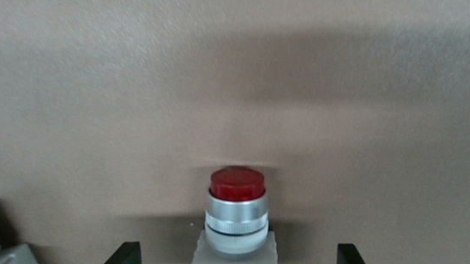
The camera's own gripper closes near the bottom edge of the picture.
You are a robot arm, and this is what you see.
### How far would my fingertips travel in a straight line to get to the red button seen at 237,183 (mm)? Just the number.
51

